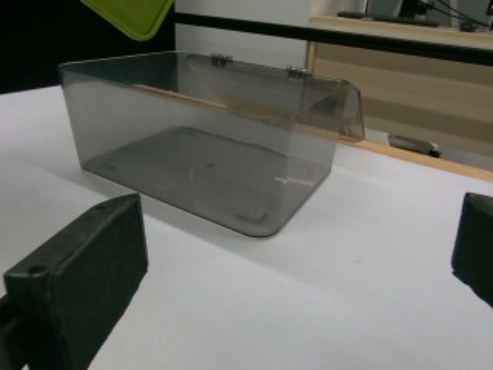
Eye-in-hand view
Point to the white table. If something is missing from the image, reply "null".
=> (375, 255)
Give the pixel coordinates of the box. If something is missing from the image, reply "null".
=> (207, 154)
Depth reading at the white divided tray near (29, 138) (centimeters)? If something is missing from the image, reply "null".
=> null
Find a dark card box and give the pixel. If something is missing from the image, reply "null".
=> null
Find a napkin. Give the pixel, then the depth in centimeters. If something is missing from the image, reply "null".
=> null
